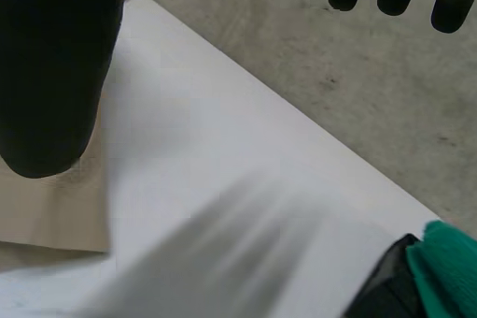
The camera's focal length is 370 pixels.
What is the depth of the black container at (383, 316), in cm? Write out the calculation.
Actual span ≈ 5.8 cm
Edge pixels: (345, 312), (421, 300)
Span in pixels = √((421 − 345)² + (312 − 300)²) = 77 px
Distance from the camera = focal length × actual span ÷ span in pixels = 370 × 5.8 ÷ 77 = 27.9 cm
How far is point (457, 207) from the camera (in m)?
0.607
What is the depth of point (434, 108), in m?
0.579
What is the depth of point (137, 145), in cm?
34.7
